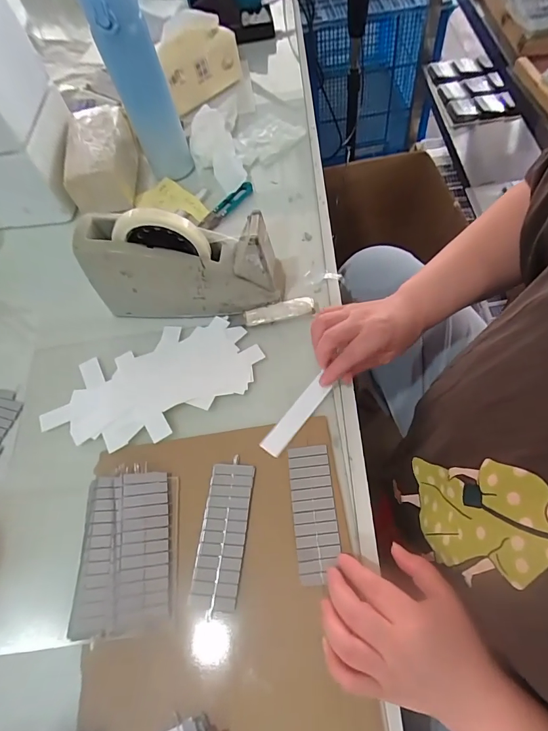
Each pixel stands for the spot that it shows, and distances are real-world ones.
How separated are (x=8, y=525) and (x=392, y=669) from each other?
0.378 metres

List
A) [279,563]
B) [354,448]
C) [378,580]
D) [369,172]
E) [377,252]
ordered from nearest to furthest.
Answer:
[378,580] → [279,563] → [354,448] → [377,252] → [369,172]

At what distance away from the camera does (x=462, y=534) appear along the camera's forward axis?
0.273 m

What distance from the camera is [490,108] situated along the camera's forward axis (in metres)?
1.205

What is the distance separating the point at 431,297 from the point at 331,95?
151.9 cm

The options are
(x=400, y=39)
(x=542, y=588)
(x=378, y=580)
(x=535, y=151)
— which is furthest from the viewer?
(x=400, y=39)

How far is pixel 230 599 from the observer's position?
32.0 cm

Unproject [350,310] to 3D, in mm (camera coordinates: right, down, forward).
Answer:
(82, -55, 411)

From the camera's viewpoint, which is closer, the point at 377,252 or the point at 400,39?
the point at 377,252

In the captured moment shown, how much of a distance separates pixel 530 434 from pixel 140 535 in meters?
0.328

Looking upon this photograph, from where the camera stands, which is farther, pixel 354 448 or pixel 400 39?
pixel 400 39

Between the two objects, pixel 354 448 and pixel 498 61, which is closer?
pixel 354 448

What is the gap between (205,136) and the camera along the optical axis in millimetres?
585

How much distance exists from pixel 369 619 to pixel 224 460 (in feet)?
0.630

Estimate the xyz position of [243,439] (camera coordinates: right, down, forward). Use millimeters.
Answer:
(-30, 79, 398)

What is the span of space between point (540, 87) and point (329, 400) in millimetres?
790

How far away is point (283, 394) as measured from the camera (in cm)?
42.4

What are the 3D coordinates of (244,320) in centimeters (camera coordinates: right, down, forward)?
(-3.3, -5.1, 47.6)

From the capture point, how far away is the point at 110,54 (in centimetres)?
50.5

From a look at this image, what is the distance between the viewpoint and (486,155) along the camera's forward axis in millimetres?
1190

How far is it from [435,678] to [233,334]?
373 millimetres

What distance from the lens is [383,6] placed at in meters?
1.396

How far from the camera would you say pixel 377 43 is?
145.6 centimetres
